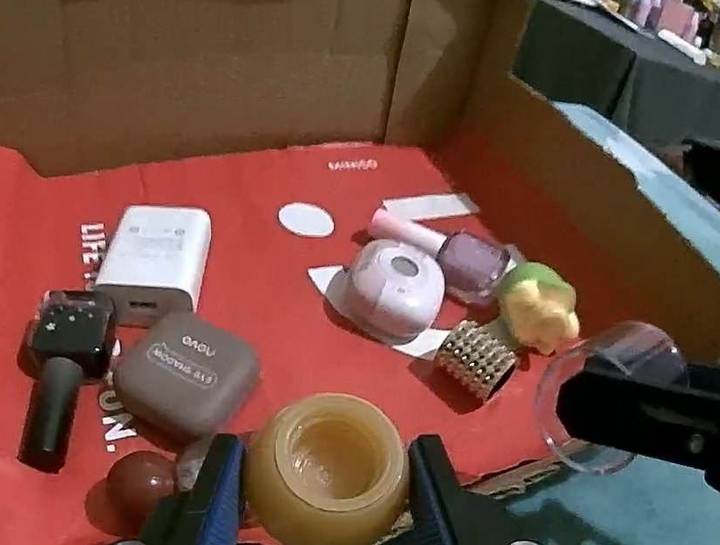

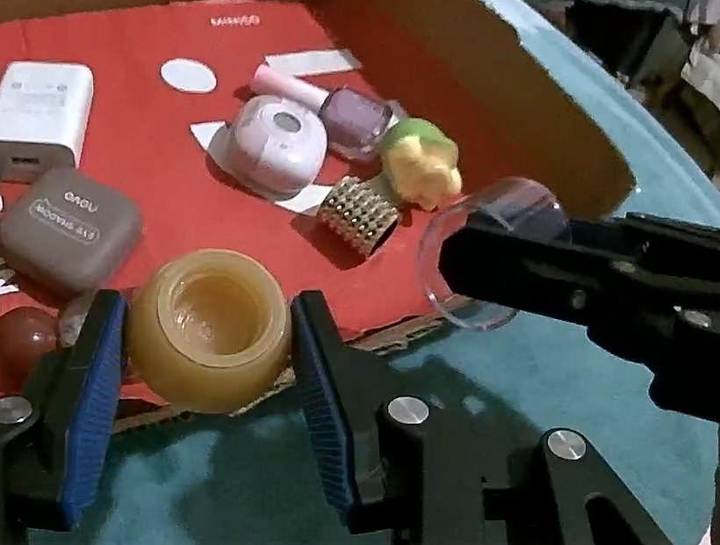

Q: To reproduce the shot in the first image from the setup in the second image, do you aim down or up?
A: up
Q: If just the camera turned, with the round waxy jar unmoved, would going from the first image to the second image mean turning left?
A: no
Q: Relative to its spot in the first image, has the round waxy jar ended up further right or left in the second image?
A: left
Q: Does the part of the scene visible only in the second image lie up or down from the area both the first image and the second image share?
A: down
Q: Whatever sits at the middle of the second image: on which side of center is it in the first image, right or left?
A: right
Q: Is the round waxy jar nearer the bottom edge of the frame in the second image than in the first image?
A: no
